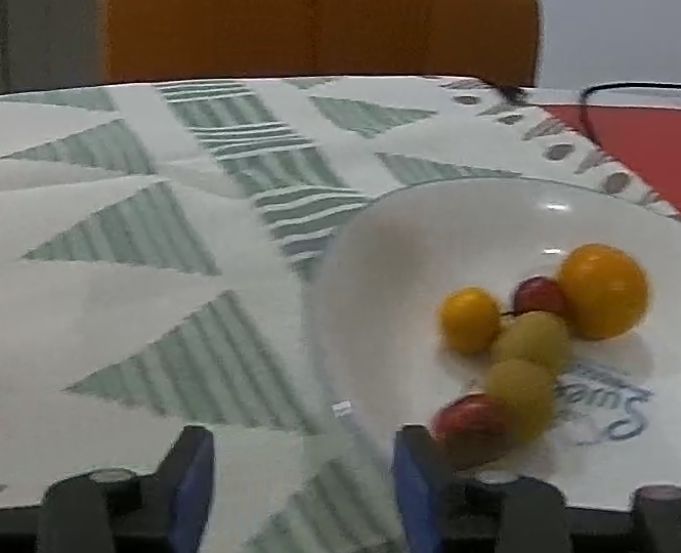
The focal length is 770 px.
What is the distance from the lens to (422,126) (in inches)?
17.15

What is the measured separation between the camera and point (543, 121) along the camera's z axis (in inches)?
17.58

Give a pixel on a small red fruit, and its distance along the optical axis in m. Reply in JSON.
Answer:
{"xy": [539, 293], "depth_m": 0.274}

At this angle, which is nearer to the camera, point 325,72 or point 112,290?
point 112,290

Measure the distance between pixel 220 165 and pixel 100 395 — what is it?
16.0cm

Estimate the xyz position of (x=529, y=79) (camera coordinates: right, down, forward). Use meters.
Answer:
(0.207, -0.213, 0.792)

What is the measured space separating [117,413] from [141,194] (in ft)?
0.440

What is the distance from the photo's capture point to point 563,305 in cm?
27.7

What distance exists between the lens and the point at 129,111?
410 mm

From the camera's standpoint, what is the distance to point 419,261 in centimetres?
28.4

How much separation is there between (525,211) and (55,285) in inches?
7.51

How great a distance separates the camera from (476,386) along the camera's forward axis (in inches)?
10.17

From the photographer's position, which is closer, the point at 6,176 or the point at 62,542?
the point at 62,542

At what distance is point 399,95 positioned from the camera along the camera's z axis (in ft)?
1.574

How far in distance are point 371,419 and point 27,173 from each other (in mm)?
221

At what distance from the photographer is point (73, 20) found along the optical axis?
1.487 m

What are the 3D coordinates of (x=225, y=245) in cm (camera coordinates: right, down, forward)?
(-4.7, -1.3, 31.1)

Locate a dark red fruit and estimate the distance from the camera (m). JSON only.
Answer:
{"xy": [472, 420], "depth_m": 0.222}

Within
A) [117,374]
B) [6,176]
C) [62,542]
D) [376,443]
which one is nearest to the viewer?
[62,542]

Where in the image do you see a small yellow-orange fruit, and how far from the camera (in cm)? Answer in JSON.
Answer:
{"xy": [469, 317], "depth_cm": 26.3}
